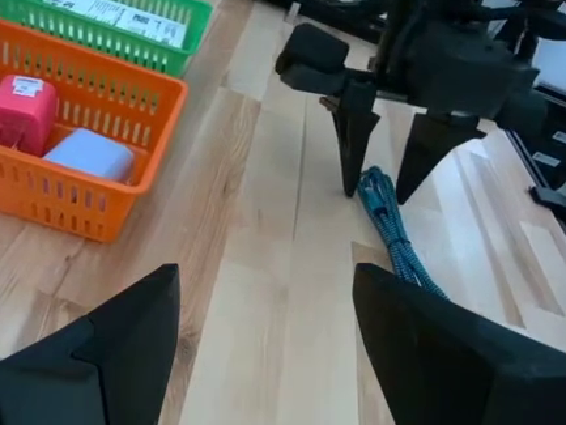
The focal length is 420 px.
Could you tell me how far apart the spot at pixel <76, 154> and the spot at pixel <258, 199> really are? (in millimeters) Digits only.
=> 128
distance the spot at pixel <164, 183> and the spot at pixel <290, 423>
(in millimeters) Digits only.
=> 165
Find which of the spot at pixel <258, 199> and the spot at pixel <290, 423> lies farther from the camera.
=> spot at pixel <258, 199>
